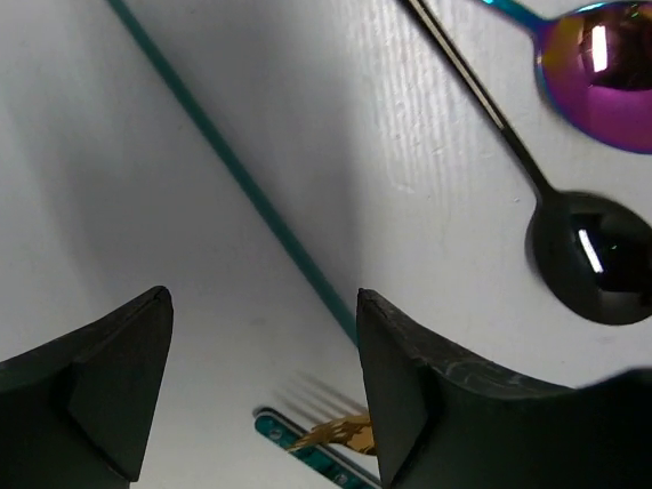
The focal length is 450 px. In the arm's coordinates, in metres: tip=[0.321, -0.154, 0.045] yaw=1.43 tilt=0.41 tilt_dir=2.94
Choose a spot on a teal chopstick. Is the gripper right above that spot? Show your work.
Teal chopstick: pixel (230, 162)
Where the gripper would land: (263, 246)
Offset right in the image ≈ -0.011 m
Offset up in the image ≈ 0.036 m
Image right, in the arm's axes = (cos(yaw), sin(yaw)) = (cos(1.43), sin(1.43)) = (0.140, 0.990)
Image up, in the arm's axes = (-sin(yaw), cos(yaw)) = (-0.990, 0.140)
Move = offset right × image right + offset up × image up = -0.011 × (0.140, 0.990) + 0.036 × (-0.990, 0.140) = (-0.037, -0.006) m
New position = tip + move = (0.321, -0.154) + (-0.037, -0.006) = (0.284, -0.160) m
Distance to move = √((-0.037)² + (-0.006)²) = 0.037 m
Lined up (within 0.02 m)? 0.037 ≥ 0.02, so no
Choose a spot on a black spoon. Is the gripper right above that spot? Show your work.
Black spoon: pixel (589, 254)
Where the gripper would land: (263, 246)
Offset right in the image ≈ 0.118 m
Offset up in the image ≈ 0.008 m
Image right, in the arm's axes = (cos(yaw), sin(yaw)) = (cos(1.43), sin(1.43)) = (0.140, 0.990)
Image up, in the arm's axes = (-sin(yaw), cos(yaw)) = (-0.990, 0.140)
Move = offset right × image right + offset up × image up = 0.118 × (0.140, 0.990) + 0.008 × (-0.990, 0.140) = (0.009, 0.118) m
New position = tip + move = (0.321, -0.154) + (0.009, 0.118) = (0.330, -0.036) m
Distance to move = √(0.009² + 0.118²) = 0.118 m
Lined up (within 0.02 m)? 0.118 ≥ 0.02, so no
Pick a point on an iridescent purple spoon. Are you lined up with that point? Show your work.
Iridescent purple spoon: pixel (606, 71)
Where the gripper would land: (263, 246)
Offset right in the image ≈ 0.102 m
Offset up in the image ≈ 0.069 m
Image right, in the arm's axes = (cos(yaw), sin(yaw)) = (cos(1.43), sin(1.43)) = (0.140, 0.990)
Image up, in the arm's axes = (-sin(yaw), cos(yaw)) = (-0.990, 0.140)
Move = offset right × image right + offset up × image up = 0.102 × (0.140, 0.990) + 0.069 × (-0.990, 0.140) = (-0.054, 0.111) m
New position = tip + move = (0.321, -0.154) + (-0.054, 0.111) = (0.267, -0.043) m
Distance to move = √((-0.054)² + 0.111²) = 0.123 m
Lined up (within 0.02 m)? 0.123 ≥ 0.02, so no
